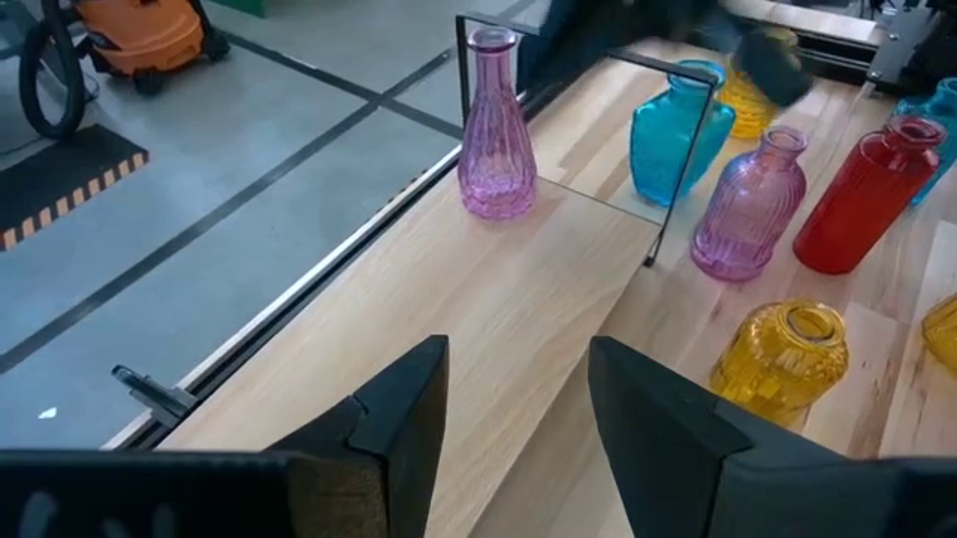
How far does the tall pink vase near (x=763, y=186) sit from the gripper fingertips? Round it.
33 centimetres

